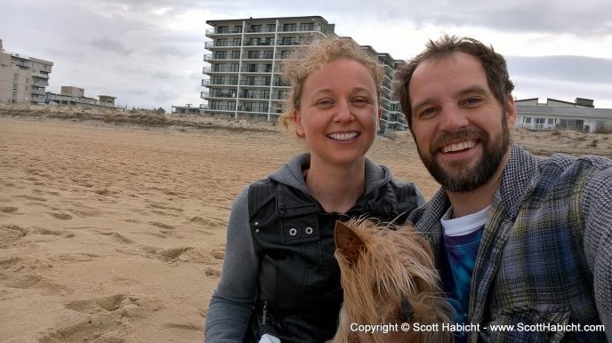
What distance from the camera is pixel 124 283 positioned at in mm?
4096

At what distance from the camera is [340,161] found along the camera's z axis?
96.3 inches

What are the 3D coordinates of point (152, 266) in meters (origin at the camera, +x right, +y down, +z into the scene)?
(-1.63, 1.00, 4.58)

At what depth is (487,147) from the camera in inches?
79.5

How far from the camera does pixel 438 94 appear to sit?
6.91 feet

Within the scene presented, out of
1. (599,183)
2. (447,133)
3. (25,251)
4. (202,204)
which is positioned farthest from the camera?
(202,204)

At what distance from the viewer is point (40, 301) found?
3.51 m

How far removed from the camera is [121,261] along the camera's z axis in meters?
4.60

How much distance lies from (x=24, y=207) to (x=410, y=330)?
20.3ft

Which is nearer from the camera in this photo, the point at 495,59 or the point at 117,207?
the point at 495,59

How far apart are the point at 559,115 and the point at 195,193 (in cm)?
6533

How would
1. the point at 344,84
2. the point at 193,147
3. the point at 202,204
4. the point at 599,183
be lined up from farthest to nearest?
1. the point at 193,147
2. the point at 202,204
3. the point at 344,84
4. the point at 599,183

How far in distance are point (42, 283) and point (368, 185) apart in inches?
124

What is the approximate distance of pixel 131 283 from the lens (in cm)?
412

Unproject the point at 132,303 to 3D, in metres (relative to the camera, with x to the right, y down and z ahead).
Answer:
(-1.48, 1.13, 3.69)

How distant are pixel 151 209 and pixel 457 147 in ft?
19.9

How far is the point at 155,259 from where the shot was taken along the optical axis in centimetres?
478

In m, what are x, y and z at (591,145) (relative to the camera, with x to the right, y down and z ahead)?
(13.46, -1.24, 20.34)

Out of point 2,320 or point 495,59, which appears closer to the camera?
point 495,59

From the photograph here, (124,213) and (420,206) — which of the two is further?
(124,213)

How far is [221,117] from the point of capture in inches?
1541

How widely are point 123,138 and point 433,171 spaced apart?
78.7 ft

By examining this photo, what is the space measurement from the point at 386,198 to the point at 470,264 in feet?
2.17
